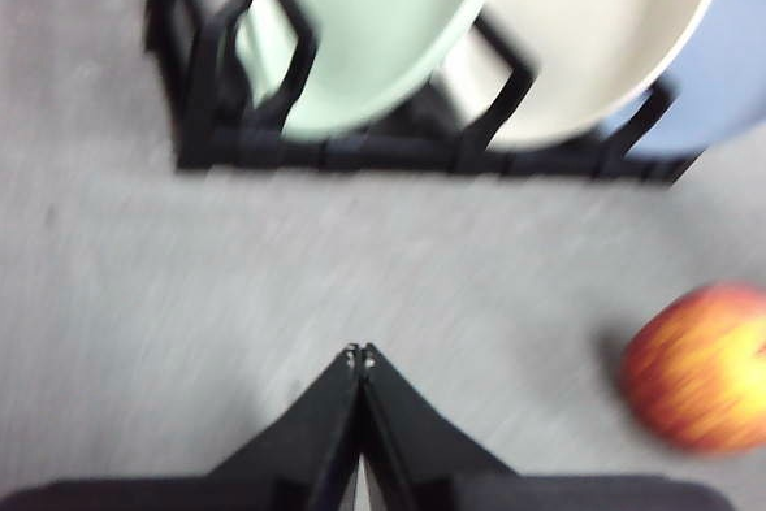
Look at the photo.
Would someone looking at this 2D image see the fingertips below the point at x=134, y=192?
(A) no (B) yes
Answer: (B)
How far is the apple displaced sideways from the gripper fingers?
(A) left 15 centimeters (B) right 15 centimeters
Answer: (B)
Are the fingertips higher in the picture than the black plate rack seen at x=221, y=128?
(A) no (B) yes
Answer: (A)
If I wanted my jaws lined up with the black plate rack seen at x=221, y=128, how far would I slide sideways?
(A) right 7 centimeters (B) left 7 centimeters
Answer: (B)
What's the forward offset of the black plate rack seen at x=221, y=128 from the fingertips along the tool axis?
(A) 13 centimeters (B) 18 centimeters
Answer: (B)
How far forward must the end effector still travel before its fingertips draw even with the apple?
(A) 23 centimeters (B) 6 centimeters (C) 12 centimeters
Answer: (C)
